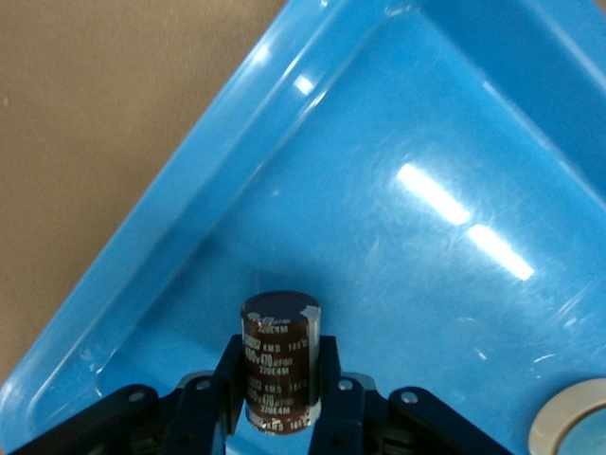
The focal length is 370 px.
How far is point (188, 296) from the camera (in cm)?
16.0
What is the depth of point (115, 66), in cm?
13.8
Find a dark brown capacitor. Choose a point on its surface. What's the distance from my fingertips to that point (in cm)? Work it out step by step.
Where the fingertips would meet: at (283, 370), depth: about 16.4 cm
Dark brown capacitor: at (278, 362), depth: about 12.8 cm
Forward = object depth - fingertip depth = 12.8 - 16.4 = -3.6 cm
Right of the fingertips: about 0.1 cm
Down from the fingertips: about -1.7 cm
Distance = sqrt(forward^2 + right^2 + down^2) = sqrt((-3.6)^2 + 0.1^2 + (-1.7)^2) = 4.0 cm
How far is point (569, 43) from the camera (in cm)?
11.3
